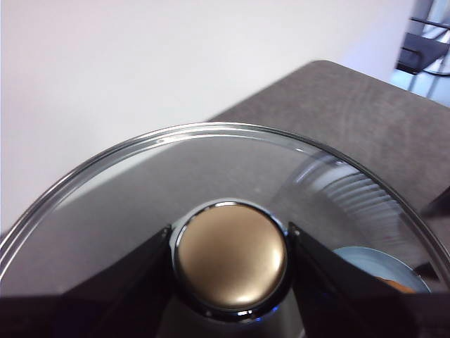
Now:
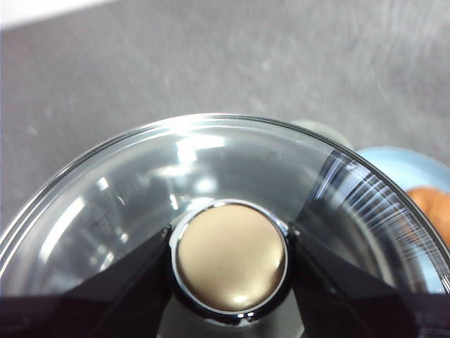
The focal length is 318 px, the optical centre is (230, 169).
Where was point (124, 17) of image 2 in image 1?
[155, 169]
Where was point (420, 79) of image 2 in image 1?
hidden
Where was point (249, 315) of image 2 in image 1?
moved
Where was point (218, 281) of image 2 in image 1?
moved
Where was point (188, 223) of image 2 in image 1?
moved
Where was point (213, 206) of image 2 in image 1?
moved
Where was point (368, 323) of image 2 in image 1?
on the gripper
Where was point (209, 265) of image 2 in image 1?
moved
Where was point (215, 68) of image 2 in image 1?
hidden
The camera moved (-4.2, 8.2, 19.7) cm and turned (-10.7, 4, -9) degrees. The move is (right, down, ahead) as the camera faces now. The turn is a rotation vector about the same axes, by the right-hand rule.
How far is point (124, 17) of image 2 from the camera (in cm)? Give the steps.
Match in image 1: (155, 169)
Lens distortion: small
Corrected for the turn = (155, 169) rotated by (10.7, -4, 9) degrees = (135, 94)
Shift in y = 94 - 17 = 77 px
Pixels from centre = 94 - 169 = -75 px
Depth = (focal length * move down - pixels from centre * move ahead) / shift = (318 * 8.2 - (-75) * 19.7) / 77 = (2607.6 - (-1477.5)) / 77 = 4085.1 / 77 = 53.1 cm
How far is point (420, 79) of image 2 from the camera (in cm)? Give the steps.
Match in image 1: hidden, so can't triangulate
Depth ~ 51.5 cm
